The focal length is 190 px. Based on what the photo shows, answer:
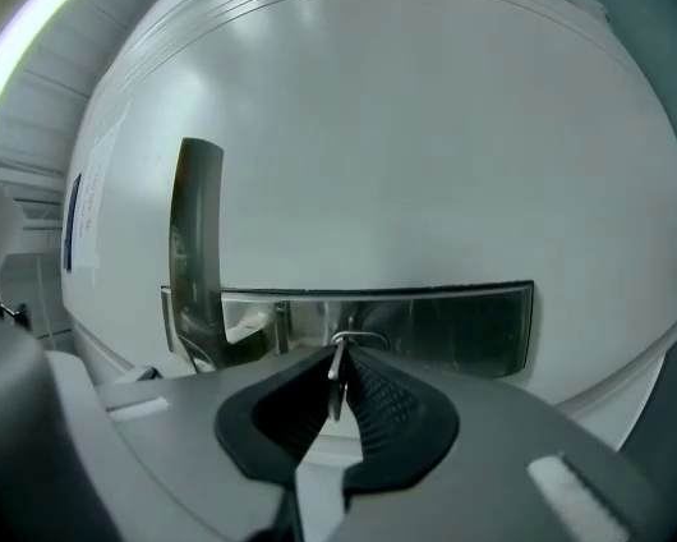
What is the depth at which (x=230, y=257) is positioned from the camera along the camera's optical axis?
0.161m

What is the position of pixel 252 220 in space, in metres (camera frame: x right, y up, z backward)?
(-0.075, 0.043, -0.156)

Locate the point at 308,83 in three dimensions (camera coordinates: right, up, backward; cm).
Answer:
(-3.1, 18.2, -13.9)

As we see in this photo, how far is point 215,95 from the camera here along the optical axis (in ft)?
0.494

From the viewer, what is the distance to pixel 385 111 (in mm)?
132

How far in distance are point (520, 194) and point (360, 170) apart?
0.465 feet

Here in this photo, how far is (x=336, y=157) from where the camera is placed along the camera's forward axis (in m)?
0.141

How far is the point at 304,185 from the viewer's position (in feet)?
0.478

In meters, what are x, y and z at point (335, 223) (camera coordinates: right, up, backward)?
(-0.003, 0.037, -0.145)

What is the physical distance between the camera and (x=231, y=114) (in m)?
0.150

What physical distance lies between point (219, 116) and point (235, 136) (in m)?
0.043

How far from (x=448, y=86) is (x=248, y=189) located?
8.41 inches

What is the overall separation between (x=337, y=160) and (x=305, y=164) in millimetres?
27

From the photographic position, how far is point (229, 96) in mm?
149

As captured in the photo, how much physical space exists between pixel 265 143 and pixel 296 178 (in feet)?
0.172

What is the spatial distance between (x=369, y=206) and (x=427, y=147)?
71mm

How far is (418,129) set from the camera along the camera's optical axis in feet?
0.425

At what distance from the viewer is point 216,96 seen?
0.151 metres
